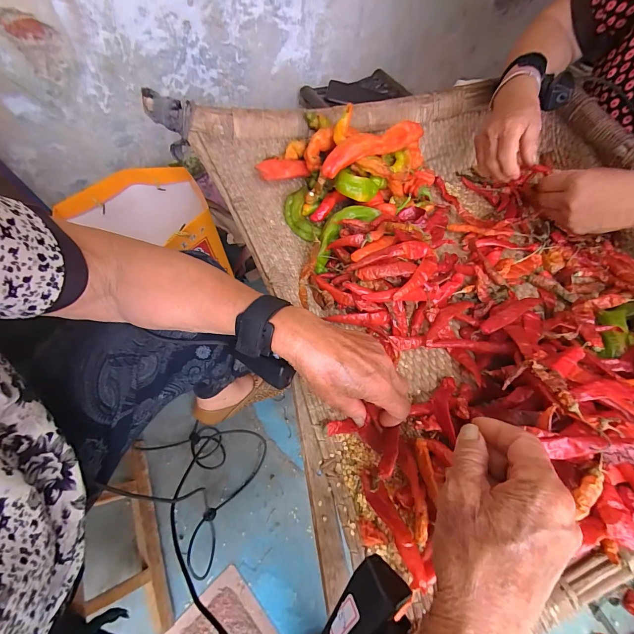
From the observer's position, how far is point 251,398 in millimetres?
688

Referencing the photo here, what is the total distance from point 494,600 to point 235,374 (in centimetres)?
46.6

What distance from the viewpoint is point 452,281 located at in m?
0.41

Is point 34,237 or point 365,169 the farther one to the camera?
point 365,169

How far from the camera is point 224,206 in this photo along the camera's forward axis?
832 millimetres

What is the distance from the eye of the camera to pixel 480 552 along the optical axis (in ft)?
0.52

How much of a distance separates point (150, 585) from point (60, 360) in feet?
1.53

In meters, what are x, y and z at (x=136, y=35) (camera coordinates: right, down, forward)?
(-0.335, -0.522, 0.592)

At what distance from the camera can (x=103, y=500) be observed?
57.6cm

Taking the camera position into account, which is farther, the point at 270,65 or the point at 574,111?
the point at 270,65

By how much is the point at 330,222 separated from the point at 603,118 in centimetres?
43.6

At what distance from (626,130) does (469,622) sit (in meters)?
0.65

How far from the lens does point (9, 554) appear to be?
21.5cm

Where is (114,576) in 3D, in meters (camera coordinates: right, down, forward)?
(-0.362, 0.463, 0.569)

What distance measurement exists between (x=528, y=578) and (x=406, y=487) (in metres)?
0.16

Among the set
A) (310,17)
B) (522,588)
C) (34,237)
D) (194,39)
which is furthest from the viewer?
(310,17)

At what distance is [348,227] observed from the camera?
0.41m

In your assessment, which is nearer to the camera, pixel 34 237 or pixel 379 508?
pixel 34 237

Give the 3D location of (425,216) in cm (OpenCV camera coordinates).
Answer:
(15.5, -14.3, 45.5)

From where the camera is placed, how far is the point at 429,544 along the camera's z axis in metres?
0.27

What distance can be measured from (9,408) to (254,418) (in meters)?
0.51

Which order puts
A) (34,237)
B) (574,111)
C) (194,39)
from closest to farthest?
(34,237) → (574,111) → (194,39)

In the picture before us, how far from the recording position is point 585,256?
45.5cm
